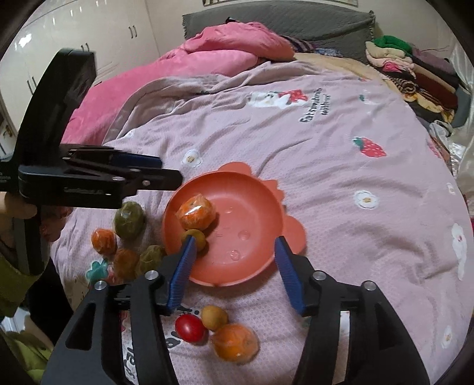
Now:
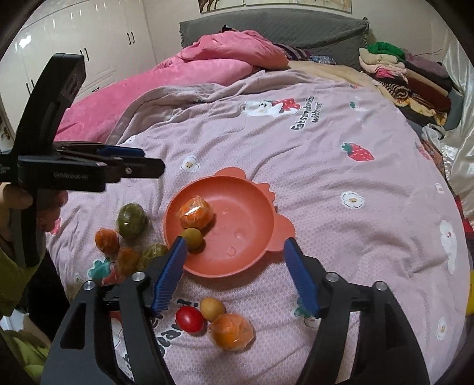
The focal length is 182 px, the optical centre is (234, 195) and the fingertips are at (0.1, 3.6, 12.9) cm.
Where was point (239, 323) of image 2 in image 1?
[243, 337]
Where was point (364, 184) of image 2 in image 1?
[377, 183]
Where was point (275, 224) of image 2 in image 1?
[284, 226]
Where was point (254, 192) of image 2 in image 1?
[259, 189]
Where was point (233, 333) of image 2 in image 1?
[236, 347]
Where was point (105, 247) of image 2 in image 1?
[102, 248]
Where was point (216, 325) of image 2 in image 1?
[218, 337]
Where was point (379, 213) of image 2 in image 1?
[393, 215]
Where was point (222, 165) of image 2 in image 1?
[226, 159]
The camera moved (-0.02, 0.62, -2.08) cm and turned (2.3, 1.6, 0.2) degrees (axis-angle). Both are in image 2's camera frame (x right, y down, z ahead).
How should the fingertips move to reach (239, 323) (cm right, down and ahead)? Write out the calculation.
Match in image 1: (243, 337)
Lens distortion: too large to triangulate
Depth ≈ 13.1 cm
Right of the camera ≈ 0.4 cm
Down from the camera ≈ 11.3 cm
From the fingertips = (right, down, depth) − fingertips = (0.4, 11.3, 13.1) − (0.1, 3.6, 12.9) = (0.3, 7.7, 0.2) cm
Between the fingers? no
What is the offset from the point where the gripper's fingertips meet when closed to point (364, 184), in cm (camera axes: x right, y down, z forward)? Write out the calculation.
Match in image 1: (377, 183)
Lens distortion: too large to triangulate
Depth ≈ 22.0 cm
Right of the camera ≈ 19.2 cm
Down from the camera ≈ -1.6 cm
From the fingertips = (right, down, depth) − fingertips = (19.2, -1.6, 22.0) − (0.1, 3.6, 12.9) = (19.1, -5.2, 9.1) cm
Between the fingers? no
